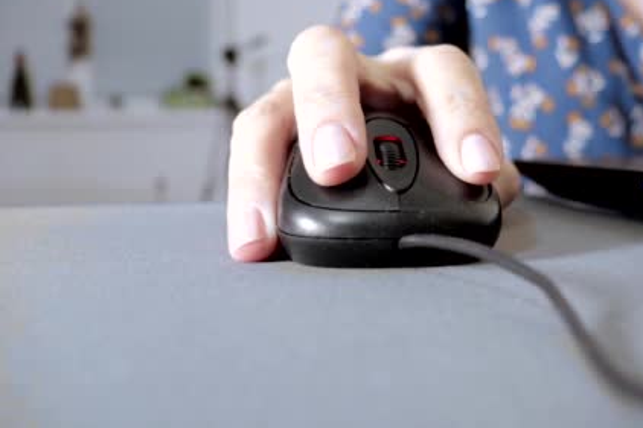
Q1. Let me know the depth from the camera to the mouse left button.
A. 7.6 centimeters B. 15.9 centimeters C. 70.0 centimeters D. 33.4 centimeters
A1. D

